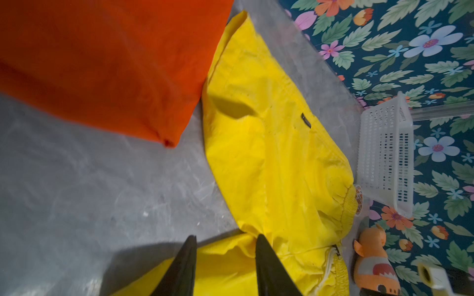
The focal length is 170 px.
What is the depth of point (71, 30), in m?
0.121
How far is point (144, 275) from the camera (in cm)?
17.9
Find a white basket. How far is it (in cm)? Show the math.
Location: (385, 145)
Edge pixels: (384, 204), (386, 101)
Apparent span = √((386 − 384)² + (204 − 101)²) = 103 px
Physical span ≈ 30.6 cm
Depth = focal length × physical span ÷ apparent span = 170 × 30.6 ÷ 103 = 50.5 cm
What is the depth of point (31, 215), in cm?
13.7
